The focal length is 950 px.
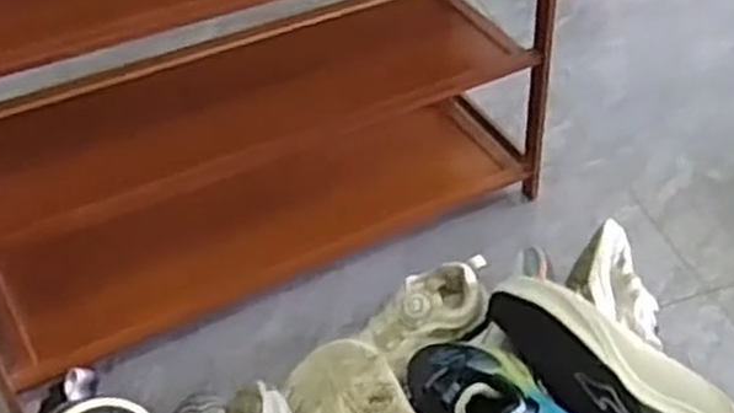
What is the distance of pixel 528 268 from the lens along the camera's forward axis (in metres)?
1.041

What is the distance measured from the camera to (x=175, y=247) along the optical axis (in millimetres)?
1149

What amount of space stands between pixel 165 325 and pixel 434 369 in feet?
1.199

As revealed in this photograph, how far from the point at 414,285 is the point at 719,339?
14.01 inches

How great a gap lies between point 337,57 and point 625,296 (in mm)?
457

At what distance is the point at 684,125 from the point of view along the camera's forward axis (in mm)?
1379

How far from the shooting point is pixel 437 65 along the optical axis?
1.221 metres

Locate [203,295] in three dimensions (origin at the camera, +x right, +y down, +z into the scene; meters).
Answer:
(-0.188, 0.106, 1.168)

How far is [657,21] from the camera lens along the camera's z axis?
5.178ft

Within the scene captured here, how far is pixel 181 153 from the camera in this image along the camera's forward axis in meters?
1.143

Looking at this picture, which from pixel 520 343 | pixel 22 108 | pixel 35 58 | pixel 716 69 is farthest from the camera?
pixel 716 69

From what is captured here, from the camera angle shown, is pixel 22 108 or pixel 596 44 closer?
pixel 22 108

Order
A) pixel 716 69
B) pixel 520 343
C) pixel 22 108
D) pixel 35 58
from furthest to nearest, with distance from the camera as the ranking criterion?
pixel 716 69 → pixel 22 108 → pixel 520 343 → pixel 35 58

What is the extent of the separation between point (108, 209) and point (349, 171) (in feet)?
0.935

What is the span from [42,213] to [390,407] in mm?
436

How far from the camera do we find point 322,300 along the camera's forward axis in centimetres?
119.9

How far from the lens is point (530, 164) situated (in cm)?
120.8

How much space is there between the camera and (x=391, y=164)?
4.047 ft

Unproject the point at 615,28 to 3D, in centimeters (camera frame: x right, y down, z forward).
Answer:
(42.5, -30.6, 159.3)

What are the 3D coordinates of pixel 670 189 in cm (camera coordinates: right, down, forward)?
(42.3, -2.4, 128.3)

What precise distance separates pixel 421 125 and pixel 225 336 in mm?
358

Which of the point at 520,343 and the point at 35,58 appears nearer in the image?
the point at 35,58

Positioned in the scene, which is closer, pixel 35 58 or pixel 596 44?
pixel 35 58
